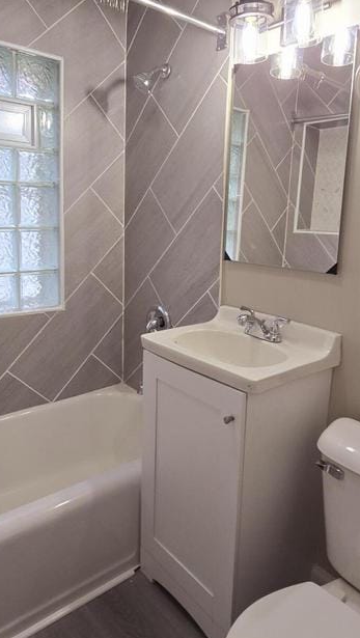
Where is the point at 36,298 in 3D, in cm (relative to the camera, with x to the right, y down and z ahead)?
(-70, -11, 220)

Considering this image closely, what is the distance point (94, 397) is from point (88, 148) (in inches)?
50.1

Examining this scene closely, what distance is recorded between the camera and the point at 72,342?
232 centimetres

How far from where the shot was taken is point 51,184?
83.2 inches

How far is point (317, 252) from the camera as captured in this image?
4.88 ft

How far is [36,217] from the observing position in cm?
211

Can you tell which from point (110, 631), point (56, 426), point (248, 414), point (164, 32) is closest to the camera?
point (248, 414)

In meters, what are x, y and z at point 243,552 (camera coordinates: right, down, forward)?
(0.18, 0.67, 1.40)

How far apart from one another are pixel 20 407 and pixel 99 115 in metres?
1.47

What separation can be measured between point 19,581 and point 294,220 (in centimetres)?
147

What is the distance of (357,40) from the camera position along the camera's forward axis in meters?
1.29

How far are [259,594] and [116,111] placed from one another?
212 cm

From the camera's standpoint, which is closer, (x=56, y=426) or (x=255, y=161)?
(x=255, y=161)

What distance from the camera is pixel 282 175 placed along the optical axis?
157 centimetres

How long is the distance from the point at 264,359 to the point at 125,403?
1.04 meters

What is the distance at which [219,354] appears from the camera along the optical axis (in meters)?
1.74

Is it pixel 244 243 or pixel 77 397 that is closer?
pixel 244 243

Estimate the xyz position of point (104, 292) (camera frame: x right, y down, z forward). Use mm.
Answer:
(-402, -153, 2384)

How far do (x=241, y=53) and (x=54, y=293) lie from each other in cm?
137

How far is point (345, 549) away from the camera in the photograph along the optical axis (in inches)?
50.8

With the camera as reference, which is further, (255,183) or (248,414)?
(255,183)

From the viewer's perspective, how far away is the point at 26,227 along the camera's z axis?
208 centimetres

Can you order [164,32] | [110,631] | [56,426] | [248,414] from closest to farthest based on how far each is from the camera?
[248,414] < [110,631] < [164,32] < [56,426]
